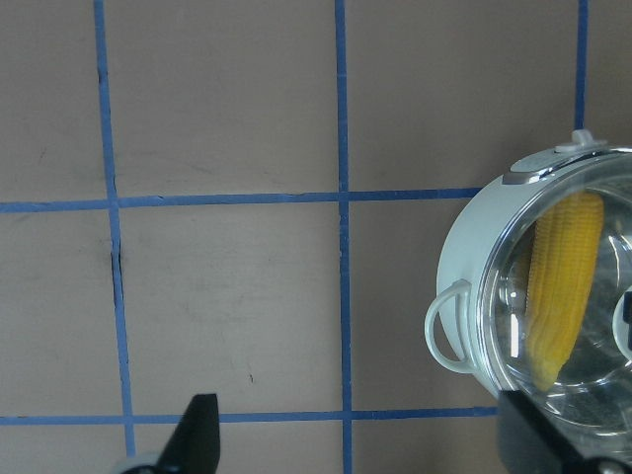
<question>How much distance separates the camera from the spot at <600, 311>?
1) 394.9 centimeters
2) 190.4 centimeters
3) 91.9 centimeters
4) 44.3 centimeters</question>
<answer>4) 44.3 centimeters</answer>
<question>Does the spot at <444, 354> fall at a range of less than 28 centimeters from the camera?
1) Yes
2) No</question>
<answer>2) No</answer>
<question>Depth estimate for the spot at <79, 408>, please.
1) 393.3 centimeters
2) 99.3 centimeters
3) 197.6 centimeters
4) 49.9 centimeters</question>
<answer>4) 49.9 centimeters</answer>
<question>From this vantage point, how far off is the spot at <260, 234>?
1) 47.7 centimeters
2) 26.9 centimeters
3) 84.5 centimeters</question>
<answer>1) 47.7 centimeters</answer>
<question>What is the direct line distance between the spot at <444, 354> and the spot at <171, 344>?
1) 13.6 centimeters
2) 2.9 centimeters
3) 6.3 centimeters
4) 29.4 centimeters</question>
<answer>4) 29.4 centimeters</answer>
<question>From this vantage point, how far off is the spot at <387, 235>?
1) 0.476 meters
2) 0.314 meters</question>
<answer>1) 0.476 meters</answer>
